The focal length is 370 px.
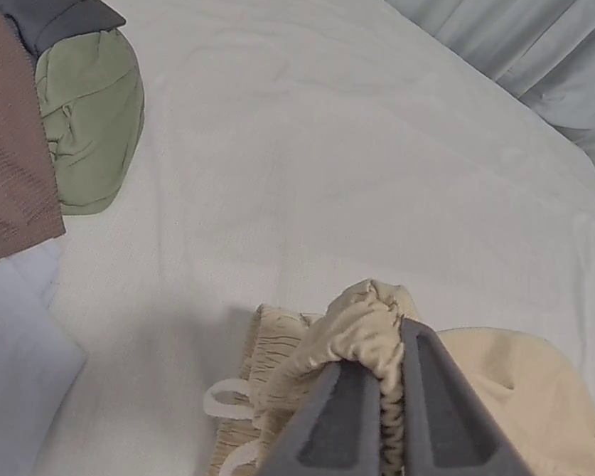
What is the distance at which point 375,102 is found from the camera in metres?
0.508

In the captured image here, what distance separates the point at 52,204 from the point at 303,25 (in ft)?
1.578

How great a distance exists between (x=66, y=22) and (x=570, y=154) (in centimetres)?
139.6

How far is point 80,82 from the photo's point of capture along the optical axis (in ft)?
0.753

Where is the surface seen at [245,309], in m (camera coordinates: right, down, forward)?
(-0.035, 0.049, 0.260)

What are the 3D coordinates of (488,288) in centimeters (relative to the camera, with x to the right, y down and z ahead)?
(21.0, 6.6, 39.0)

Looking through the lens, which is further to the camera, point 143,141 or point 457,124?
point 457,124

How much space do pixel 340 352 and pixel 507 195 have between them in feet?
1.928

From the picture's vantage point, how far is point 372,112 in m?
0.484

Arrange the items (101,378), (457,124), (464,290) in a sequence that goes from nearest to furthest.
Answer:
(101,378) → (464,290) → (457,124)

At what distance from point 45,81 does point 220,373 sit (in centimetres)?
21.6

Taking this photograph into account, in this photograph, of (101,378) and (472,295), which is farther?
(472,295)

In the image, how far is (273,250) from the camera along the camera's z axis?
0.294 metres

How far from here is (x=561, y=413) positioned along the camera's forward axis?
24.5cm

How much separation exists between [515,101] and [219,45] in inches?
43.06

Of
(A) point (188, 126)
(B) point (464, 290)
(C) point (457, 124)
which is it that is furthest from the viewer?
(C) point (457, 124)

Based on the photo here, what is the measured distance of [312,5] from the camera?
0.607 metres

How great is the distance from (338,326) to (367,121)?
1.364 ft

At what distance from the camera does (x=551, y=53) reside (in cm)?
93.0

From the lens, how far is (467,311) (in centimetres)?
35.3

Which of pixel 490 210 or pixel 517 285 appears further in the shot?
pixel 490 210

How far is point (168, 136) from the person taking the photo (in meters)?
0.300

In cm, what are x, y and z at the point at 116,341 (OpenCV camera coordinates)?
(-10.4, 6.2, 21.3)
